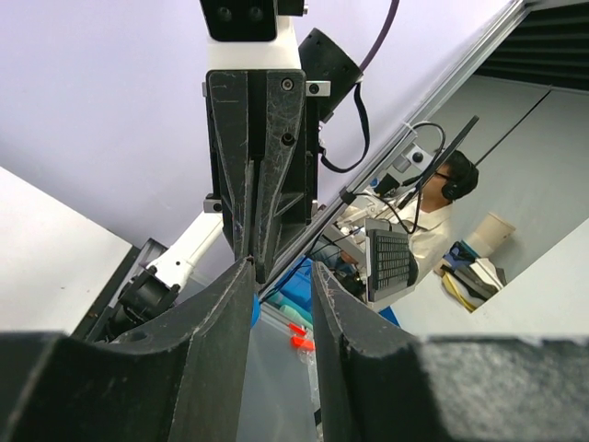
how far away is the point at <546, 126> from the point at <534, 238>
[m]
1.32
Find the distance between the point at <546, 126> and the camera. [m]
3.38
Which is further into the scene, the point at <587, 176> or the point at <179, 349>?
point at <587, 176>
